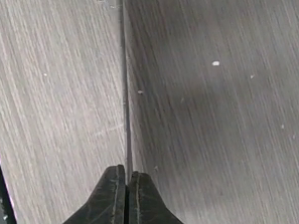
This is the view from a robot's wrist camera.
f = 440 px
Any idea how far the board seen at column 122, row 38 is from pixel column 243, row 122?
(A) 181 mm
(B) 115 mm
(B) 115 mm
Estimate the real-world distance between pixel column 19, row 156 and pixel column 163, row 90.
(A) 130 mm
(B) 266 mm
(A) 130 mm
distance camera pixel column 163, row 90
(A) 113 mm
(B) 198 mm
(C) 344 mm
(C) 344 mm
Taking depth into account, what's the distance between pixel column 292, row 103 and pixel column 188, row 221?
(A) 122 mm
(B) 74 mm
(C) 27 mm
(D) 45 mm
(A) 122 mm
